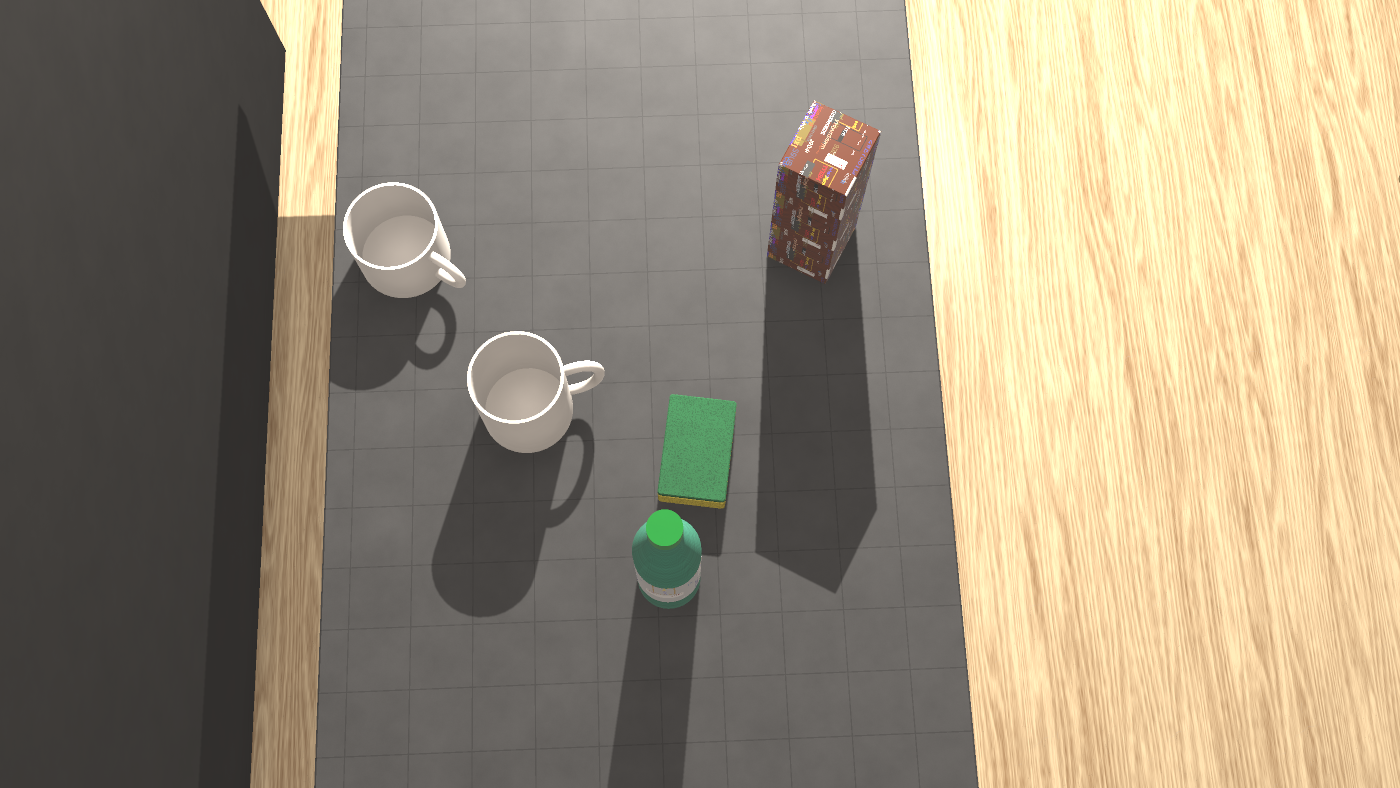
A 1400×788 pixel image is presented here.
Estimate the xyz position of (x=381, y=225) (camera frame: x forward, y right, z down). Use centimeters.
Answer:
(148.2, -32.5, -17.2)

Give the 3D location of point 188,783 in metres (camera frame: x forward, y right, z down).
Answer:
(1.711, -0.603, 0.459)

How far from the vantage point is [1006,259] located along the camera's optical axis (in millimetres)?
2179

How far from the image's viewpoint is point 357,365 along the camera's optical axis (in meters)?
1.442

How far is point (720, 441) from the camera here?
1.387 metres

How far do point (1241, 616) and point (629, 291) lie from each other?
107.9 centimetres

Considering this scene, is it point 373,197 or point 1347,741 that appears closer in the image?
point 373,197

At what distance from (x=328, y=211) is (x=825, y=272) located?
1.032 meters

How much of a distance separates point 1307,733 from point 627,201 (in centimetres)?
121.8

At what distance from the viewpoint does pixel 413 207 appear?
4.802 feet

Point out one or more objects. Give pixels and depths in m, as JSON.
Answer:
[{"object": "bottle", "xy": [667, 560], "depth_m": 1.209}]

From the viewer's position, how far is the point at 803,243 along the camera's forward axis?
140.4 centimetres

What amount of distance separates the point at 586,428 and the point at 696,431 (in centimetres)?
11.3

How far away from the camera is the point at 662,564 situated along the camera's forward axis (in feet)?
3.984

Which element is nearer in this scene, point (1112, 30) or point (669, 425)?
point (669, 425)

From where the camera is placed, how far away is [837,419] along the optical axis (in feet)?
4.687

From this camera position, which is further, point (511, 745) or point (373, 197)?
point (373, 197)

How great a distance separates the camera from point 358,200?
4.636 ft
